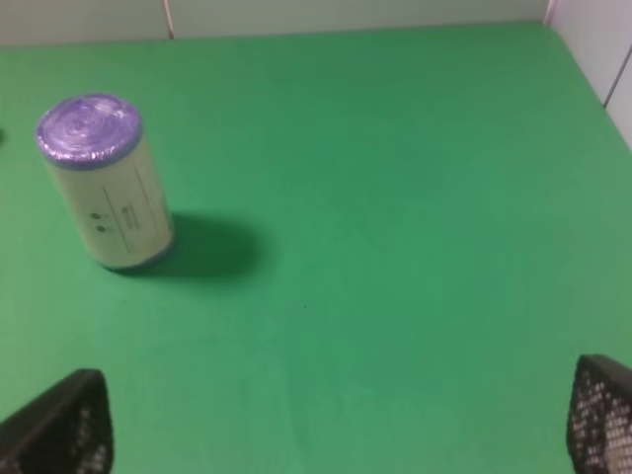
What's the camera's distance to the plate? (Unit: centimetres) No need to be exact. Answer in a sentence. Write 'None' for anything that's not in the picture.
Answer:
None
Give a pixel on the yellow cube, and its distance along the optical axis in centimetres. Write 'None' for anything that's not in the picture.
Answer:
None
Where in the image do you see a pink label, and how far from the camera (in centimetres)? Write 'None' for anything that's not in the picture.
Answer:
None
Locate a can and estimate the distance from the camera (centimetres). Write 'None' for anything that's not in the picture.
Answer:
x=106, y=185, 37 cm
